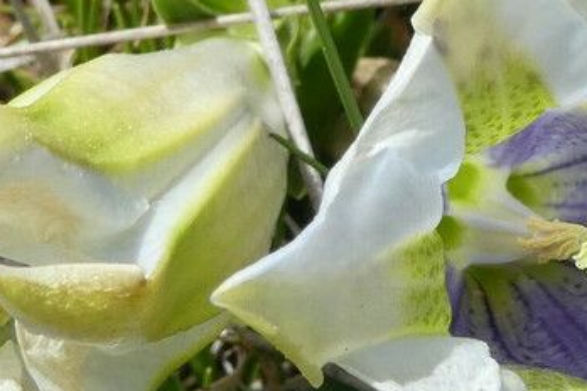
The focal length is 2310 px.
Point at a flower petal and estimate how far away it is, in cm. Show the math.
Location: (365, 235)
Endpoints: (294, 359), (449, 83)
Size in pixels = √((449 − 294)² + (359 − 83)²) = 317 px
Actual size ≈ 2.2 cm
Depth = focal length × actual size ÷ size in pixels = 2310 × 2.2 ÷ 317 = 16.0 cm
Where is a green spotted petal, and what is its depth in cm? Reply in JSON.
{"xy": [545, 34], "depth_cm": 17.0}
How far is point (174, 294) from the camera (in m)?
0.174
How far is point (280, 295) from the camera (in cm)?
15.8
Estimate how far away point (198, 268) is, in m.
0.177
